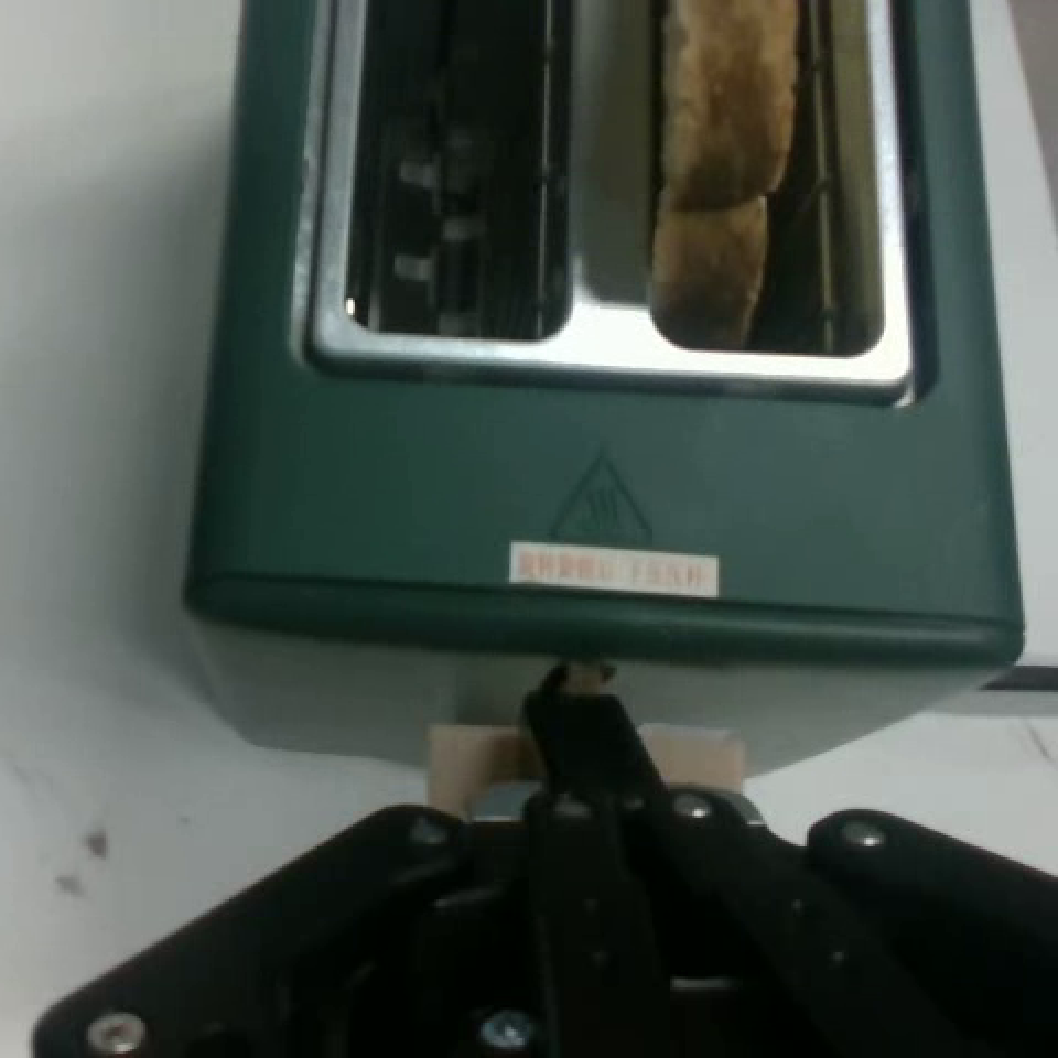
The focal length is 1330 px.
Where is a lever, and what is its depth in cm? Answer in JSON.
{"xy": [468, 763], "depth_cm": 18.1}
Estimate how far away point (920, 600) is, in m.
0.20
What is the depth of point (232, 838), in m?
0.35
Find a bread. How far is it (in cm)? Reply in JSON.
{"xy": [726, 155], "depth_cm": 19.8}
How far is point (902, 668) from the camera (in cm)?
19.8
